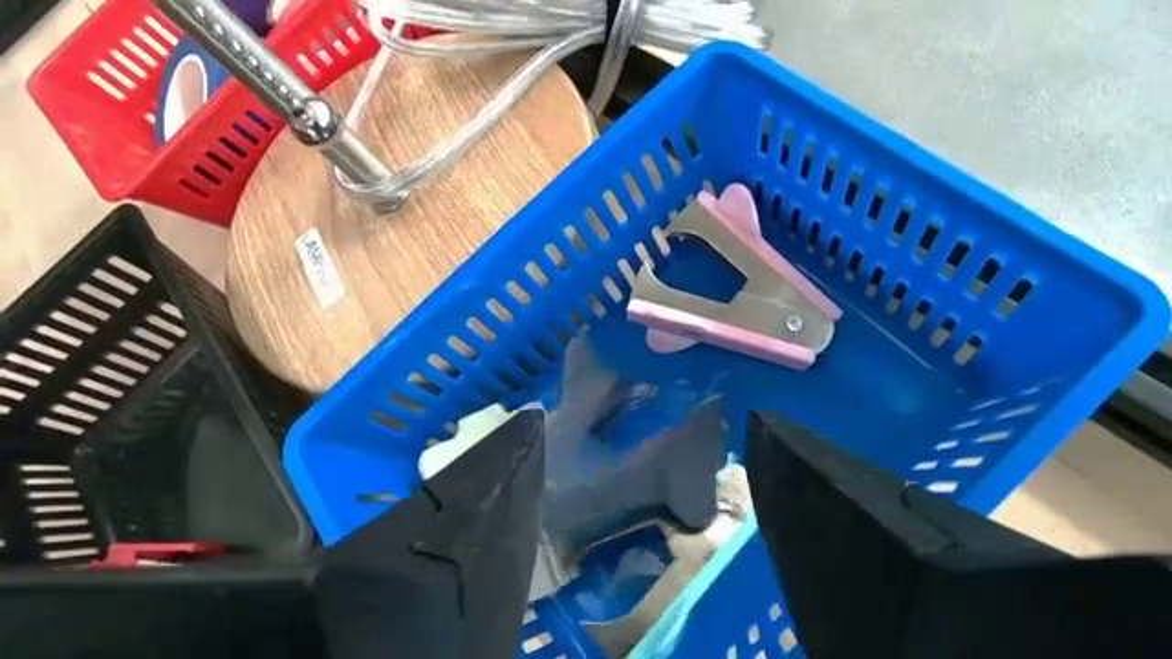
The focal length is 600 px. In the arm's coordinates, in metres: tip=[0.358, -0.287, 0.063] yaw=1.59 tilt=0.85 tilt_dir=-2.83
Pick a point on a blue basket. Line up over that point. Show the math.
Blue basket: at (953, 259)
Where the gripper would land: (699, 481)
Error right in the image ≈ 0.064 m
Error up in the image ≈ 0.040 m
Image right, in the arm's axes = (cos(yaw), sin(yaw)) = (cos(1.59), sin(1.59)) = (-0.019, 1.000)
Image up, in the arm's axes = (-sin(yaw), cos(yaw)) = (-1.000, -0.019)
Move = error right × image right + error up × image up = 0.064 × (-0.019, 1.000) + 0.040 × (-1.000, -0.019) = (-0.041, 0.063) m
Goal = tip + move = (0.358, -0.287) + (-0.041, 0.063) = (0.317, -0.224) m
Length of the move = √((-0.041)² + 0.063²) = 0.075 m
Lined up to begin with (within 0.02 m)? 0.075 ≥ 0.02, so no
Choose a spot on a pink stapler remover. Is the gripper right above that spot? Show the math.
Pink stapler remover: at (773, 313)
Where the gripper would land: (699, 481)
Error right in the image ≈ 0.024 m
Error up in the image ≈ 0.043 m
Image right, in the arm's axes = (cos(yaw), sin(yaw)) = (cos(1.59), sin(1.59)) = (-0.019, 1.000)
Image up, in the arm's axes = (-sin(yaw), cos(yaw)) = (-1.000, -0.019)
Move = error right × image right + error up × image up = 0.024 × (-0.019, 1.000) + 0.043 × (-1.000, -0.019) = (-0.043, 0.023) m
Goal = tip + move = (0.358, -0.287) + (-0.043, 0.023) = (0.315, -0.264) m
Length of the move = √((-0.043)² + 0.023²) = 0.049 m
Lined up (within 0.02 m)? 0.049 ≥ 0.02, so no
